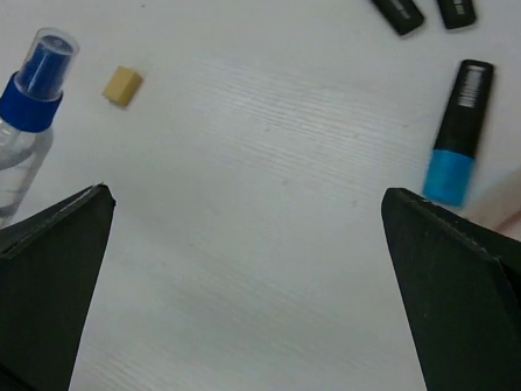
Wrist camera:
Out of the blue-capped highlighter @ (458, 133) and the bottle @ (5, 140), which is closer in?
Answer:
That would be the bottle.
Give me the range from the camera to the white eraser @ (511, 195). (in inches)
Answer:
The depth is 11.2 inches.
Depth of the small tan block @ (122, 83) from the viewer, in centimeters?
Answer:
41.4 centimeters or so.
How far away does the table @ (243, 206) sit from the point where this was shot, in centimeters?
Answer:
Around 35.1 centimeters.
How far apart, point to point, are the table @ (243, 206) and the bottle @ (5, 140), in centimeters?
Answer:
Roughly 19.6 centimeters.
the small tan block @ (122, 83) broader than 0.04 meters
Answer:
No.
